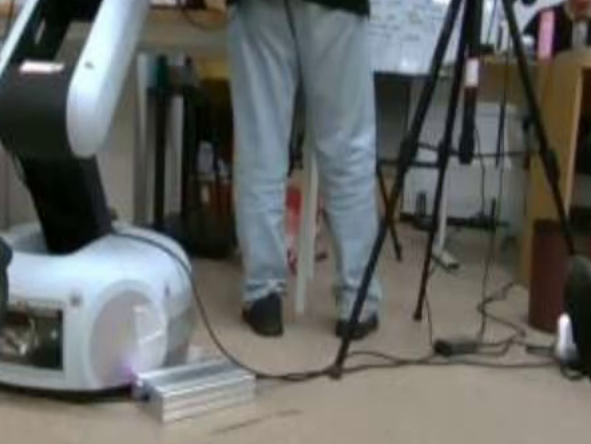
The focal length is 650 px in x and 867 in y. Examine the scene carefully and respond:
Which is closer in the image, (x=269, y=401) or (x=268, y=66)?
(x=269, y=401)

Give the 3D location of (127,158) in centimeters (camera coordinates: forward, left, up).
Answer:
(277.4, 72.4, 20.2)

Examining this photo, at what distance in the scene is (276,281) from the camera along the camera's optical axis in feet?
6.226

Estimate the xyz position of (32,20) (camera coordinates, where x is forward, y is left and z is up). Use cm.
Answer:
(141.3, 57.7, 33.0)

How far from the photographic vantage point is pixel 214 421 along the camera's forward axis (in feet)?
4.346

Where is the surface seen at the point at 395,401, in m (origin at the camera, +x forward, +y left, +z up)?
(1.538, -0.230, -0.319)

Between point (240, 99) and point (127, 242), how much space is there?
0.536 metres

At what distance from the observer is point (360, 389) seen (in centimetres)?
159.1

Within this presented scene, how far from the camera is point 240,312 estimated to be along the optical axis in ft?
6.883

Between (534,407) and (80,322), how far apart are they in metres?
1.063

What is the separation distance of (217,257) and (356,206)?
44.98 inches

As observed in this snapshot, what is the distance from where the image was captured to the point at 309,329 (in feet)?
6.592

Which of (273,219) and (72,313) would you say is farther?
(273,219)

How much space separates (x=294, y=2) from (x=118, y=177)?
129.0cm

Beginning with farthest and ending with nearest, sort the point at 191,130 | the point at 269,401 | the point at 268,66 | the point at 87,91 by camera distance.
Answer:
the point at 191,130
the point at 268,66
the point at 269,401
the point at 87,91

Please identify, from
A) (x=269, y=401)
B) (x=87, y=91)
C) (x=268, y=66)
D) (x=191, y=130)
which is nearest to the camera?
(x=87, y=91)

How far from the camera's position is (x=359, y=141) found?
185.9 centimetres

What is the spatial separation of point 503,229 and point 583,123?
991 mm

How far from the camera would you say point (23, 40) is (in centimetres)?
137.2

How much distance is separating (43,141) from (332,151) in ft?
2.751

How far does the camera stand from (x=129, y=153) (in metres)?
2.774

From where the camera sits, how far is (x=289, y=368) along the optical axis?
5.455ft

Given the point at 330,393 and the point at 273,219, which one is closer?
the point at 330,393
